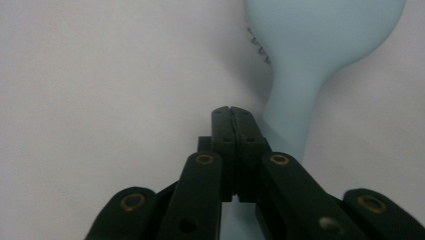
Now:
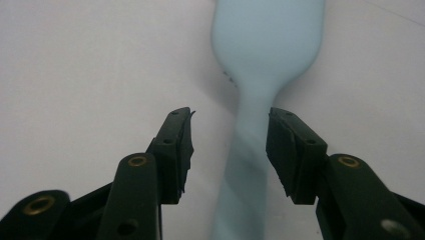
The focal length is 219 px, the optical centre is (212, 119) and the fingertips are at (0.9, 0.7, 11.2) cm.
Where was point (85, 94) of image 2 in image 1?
[75, 63]
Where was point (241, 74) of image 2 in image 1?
[281, 57]
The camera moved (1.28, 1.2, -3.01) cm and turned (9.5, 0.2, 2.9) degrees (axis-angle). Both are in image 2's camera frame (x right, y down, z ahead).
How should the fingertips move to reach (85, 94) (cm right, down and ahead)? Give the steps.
Same point in image 1: (75, 63)
Lens distortion: small
Without the rotation = (75, 63) rotated by (-9.5, -0.2, -2.9) degrees = (76, 107)
Shift in y = 107 - 94 = 13 px
Pixels from centre = 107 - 119 = -12 px
Depth = (focal length · move down - pixels from centre · move ahead) / shift = (219 · 1.2 - (-12) · (-3.01)) / 13 = (262.8 - 36.12) / 13 = 226.68 / 13 = 17.4 cm
Right of the camera = (x - centre x) · depth / focal length = (85 - 212) · 17.4 / 219 = -10.1 cm
Down from the camera = (y - centre y) · depth / focal length = (94 - 119) · 17.4 / 219 = -2.0 cm
Offset = (right, down, depth) - fingertips = (-10.1, -2.0, 17.4) - (0.9, 0.7, 11.2) = (-11.0, -2.7, 6.2) cm
If I closed now, would that point be between the fingertips? no
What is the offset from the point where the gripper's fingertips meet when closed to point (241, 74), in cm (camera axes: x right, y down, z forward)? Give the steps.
Same point in image 1: (281, 57)
Lens distortion: small
Without the rotation = (281, 57) rotated by (-9.5, -0.2, -2.9) degrees = (276, 92)
Shift in x = 276 - 241 = 35 px
Pixels from centre = 276 - 212 = 64 px
Depth = (focal length · move right - pixels from centre · move ahead) / shift = (219 · 1.28 - 64 · (-3.01)) / 35 = (280.32 - (-192.64)) / 35 = 472.96 / 35 = 13.5 cm
Right of the camera = (x - centre x) · depth / focal length = (241 - 212) · 13.5 / 219 = 1.8 cm
Down from the camera = (y - centre y) · depth / focal length = (74 - 119) · 13.5 / 219 = -2.8 cm
Offset = (right, down, depth) - fingertips = (1.8, -2.8, 13.5) - (0.9, 0.7, 11.2) = (0.9, -3.5, 2.3) cm
If I closed now, would that point be between the fingertips? no
